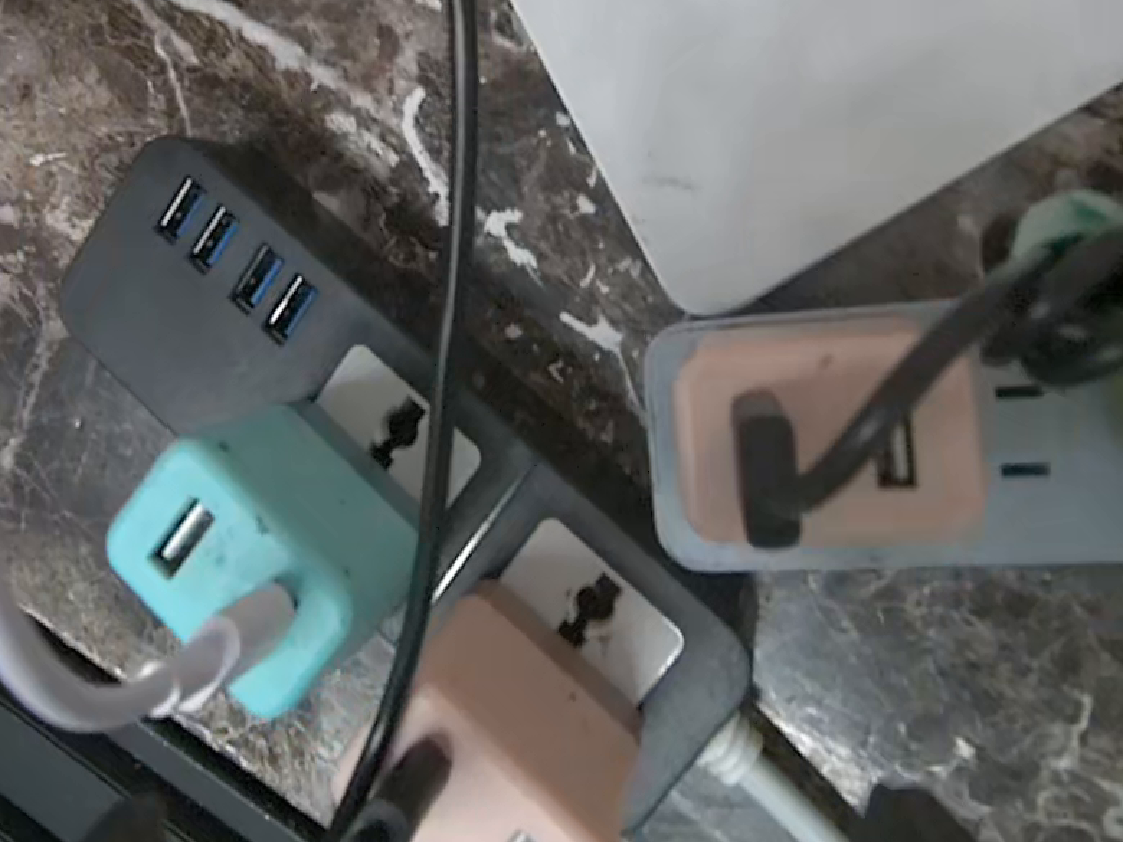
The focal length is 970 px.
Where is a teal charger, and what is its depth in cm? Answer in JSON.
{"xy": [248, 543], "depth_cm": 15.0}
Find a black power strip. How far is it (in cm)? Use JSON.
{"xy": [218, 290], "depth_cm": 20.2}
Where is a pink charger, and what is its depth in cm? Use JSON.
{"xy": [517, 770], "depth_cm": 14.1}
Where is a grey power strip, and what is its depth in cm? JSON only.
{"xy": [1073, 484], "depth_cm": 16.6}
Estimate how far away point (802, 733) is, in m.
0.205
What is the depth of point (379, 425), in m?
0.195
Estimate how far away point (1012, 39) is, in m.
0.182
